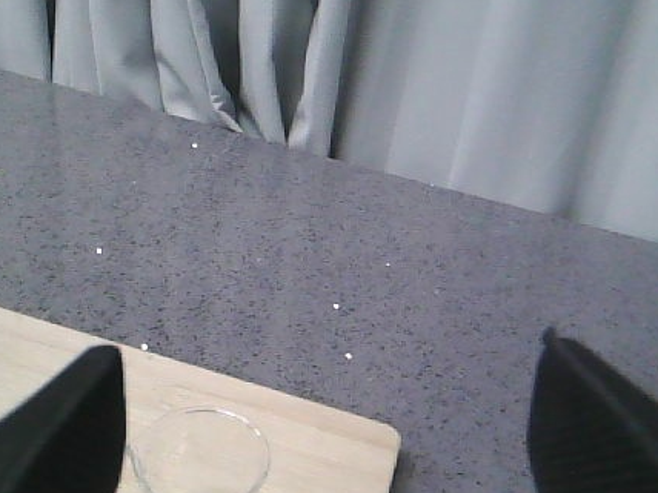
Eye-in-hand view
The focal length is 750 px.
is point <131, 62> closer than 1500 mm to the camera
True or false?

True

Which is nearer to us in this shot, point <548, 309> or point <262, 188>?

Point <548, 309>

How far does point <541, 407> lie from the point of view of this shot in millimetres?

113 mm

